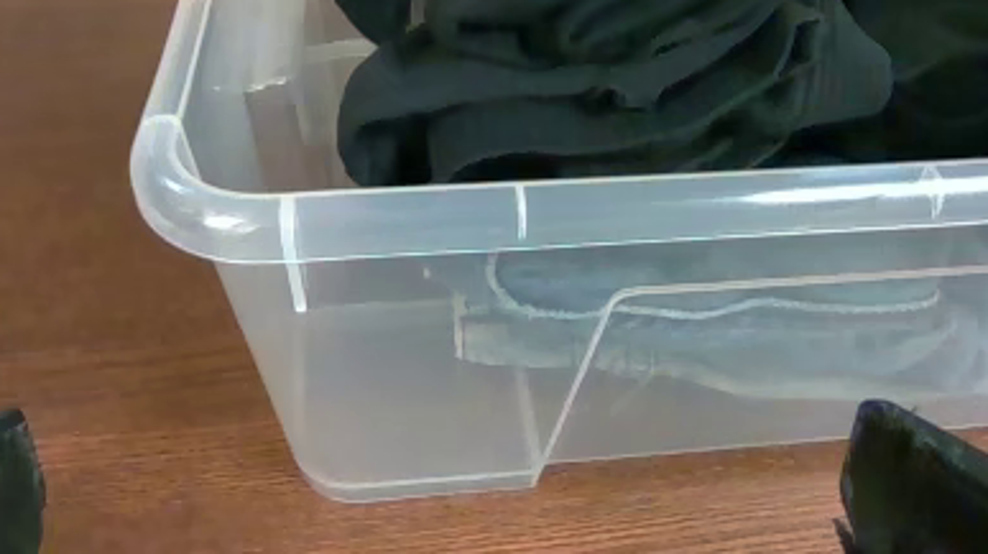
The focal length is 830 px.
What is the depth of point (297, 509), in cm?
24.6
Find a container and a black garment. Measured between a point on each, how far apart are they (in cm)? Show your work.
Container: pixel (501, 330), depth ~ 18.7 cm
Black garment: pixel (636, 39), depth ~ 18.8 cm
Difference across the image ~ 7.2 cm
Depth difference = 18.8 - 18.7 = 0.1 cm
Straight-line distance = sqrt(difference across the image**2 + depth difference**2) = sqrt(7.2**2 + 0.1**2) = 7.2 cm
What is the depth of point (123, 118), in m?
0.388
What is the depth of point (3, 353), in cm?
28.7
